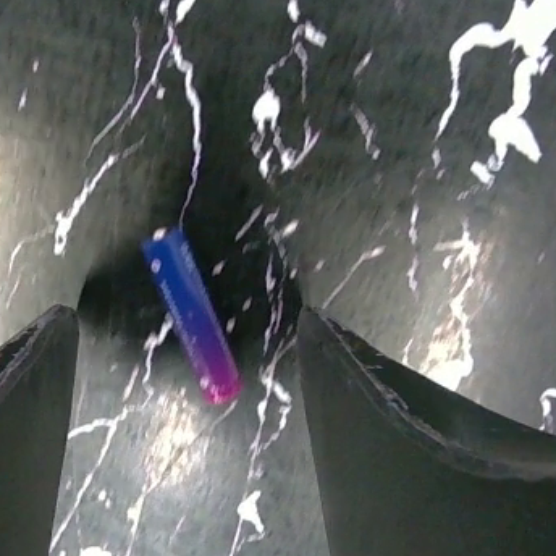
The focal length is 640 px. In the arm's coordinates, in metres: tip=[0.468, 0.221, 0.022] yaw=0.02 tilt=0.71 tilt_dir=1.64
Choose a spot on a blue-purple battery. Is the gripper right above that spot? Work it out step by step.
Blue-purple battery: pixel (191, 336)
Going straight down, the gripper lands at: (188, 324)
Error right in the image ≈ 0.001 m
Error up in the image ≈ -0.003 m
Image right, in the arm's axes = (cos(yaw), sin(yaw)) = (cos(0.02), sin(0.02)) = (1.000, 0.020)
Image up, in the arm's axes = (-sin(yaw), cos(yaw)) = (-0.020, 1.000)
Move = error right * image right + error up * image up = 0.001 * (1.000, 0.020) + (-0.003) * (-0.020, 1.000) = (0.001, -0.003) m
Goal = tip + move = (0.468, 0.221) + (0.001, -0.003) = (0.469, 0.218) m
Length of the move = sqrt(0.001^2 + (-0.003)^2) = 0.003 m
Lined up (within 0.02 m)? 0.003 < 0.02, so yes
